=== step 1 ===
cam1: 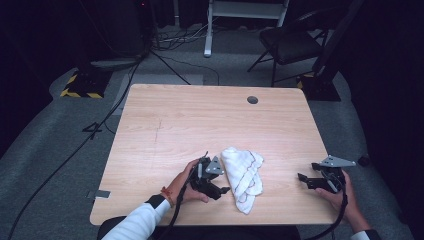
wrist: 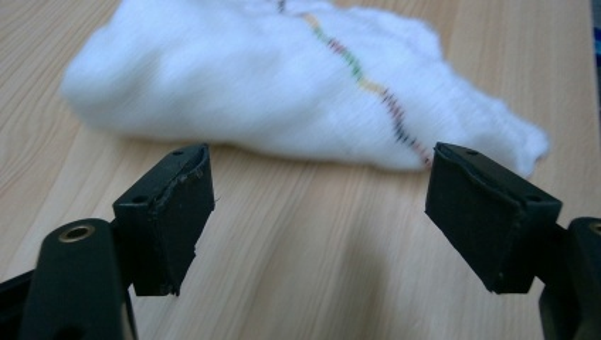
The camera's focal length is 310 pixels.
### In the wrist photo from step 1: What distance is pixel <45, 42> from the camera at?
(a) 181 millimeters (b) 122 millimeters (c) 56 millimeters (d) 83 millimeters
(a)

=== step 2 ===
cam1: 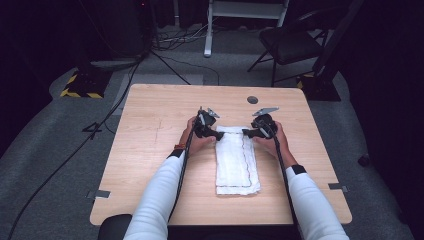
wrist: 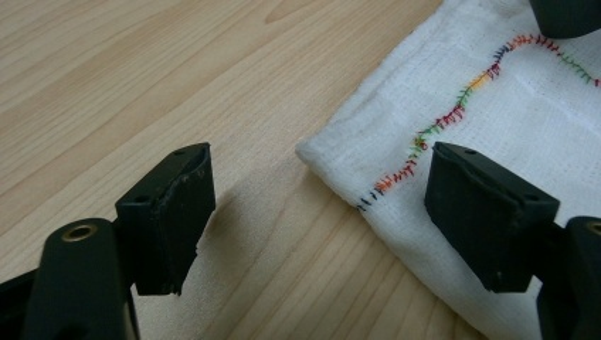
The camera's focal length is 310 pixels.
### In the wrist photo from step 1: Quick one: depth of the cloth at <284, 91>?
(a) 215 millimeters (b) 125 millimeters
(b)

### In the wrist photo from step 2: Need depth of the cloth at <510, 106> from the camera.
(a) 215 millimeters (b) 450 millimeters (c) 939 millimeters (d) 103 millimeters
(d)

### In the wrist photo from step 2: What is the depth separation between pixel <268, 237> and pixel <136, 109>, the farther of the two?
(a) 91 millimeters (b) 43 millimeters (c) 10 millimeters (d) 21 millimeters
(d)

